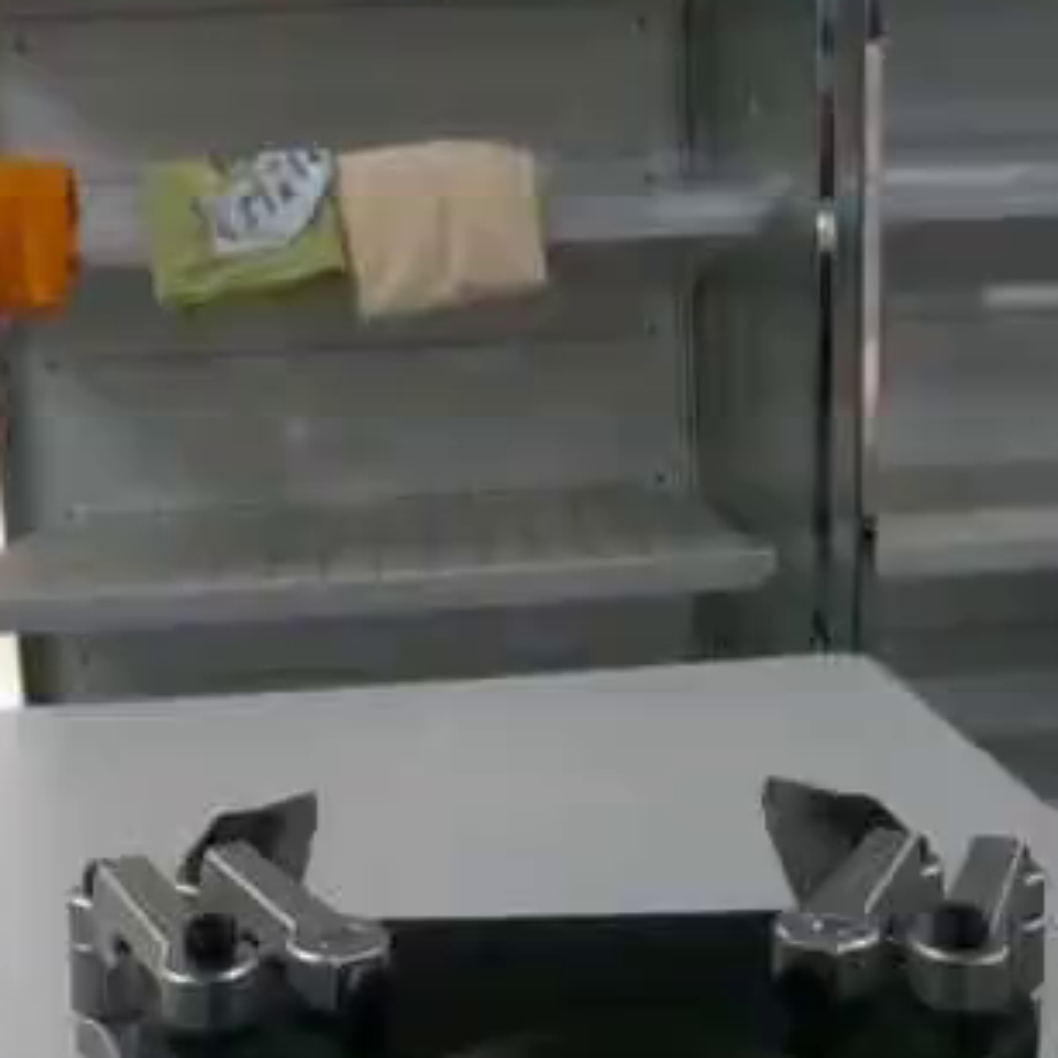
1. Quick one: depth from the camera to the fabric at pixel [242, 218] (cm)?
~110.0 cm
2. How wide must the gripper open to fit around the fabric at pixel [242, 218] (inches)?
~7.1 in
